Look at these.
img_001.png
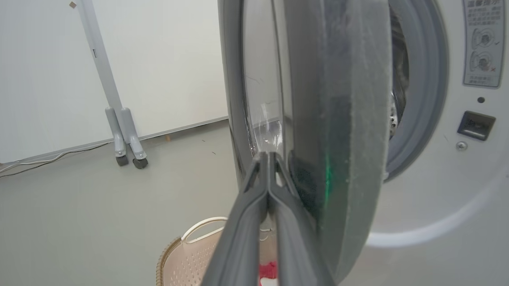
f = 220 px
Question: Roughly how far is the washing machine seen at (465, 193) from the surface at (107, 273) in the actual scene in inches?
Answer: About 27.2 inches

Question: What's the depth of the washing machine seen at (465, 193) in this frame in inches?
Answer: About 6.9 inches

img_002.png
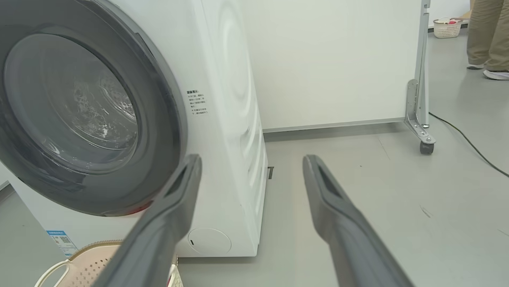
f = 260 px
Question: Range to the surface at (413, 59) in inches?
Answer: About 35.6 inches

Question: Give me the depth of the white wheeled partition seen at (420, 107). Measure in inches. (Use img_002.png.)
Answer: About 38.1 inches

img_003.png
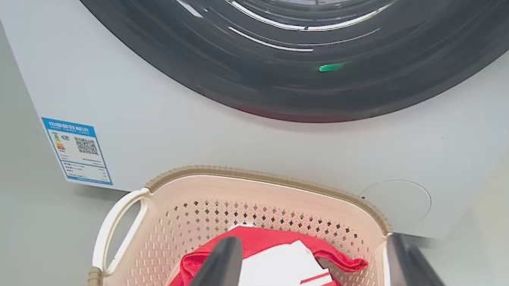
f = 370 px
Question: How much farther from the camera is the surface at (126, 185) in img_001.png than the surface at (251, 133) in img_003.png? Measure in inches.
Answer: 16.8 inches

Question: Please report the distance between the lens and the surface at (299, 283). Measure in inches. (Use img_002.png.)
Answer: About 21.8 inches

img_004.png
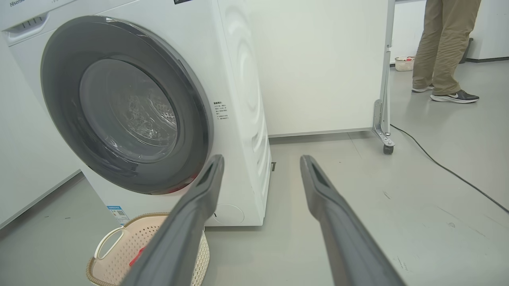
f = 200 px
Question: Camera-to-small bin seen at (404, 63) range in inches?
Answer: About 93.2 inches

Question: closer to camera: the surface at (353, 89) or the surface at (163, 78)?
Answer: The surface at (163, 78)

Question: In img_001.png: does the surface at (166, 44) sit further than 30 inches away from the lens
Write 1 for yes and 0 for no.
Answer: 1

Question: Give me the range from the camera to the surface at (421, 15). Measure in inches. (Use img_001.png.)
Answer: About 7.0 inches

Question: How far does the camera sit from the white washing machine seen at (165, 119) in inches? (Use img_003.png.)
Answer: About 16.7 inches

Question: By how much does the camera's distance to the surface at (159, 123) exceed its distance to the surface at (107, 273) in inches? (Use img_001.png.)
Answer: About 23.5 inches

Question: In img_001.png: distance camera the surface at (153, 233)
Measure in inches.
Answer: About 24.7 inches

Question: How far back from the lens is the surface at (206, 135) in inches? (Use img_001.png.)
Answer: About 49.2 inches

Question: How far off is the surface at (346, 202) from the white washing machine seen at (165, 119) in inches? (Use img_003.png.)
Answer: About 8.4 inches

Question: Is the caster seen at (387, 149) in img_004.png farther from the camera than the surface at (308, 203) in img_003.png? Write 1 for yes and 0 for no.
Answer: 1

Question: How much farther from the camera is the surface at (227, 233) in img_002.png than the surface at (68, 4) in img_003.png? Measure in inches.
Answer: 8.7 inches

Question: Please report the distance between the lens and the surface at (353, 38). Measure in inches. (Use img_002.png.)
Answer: About 35.2 inches

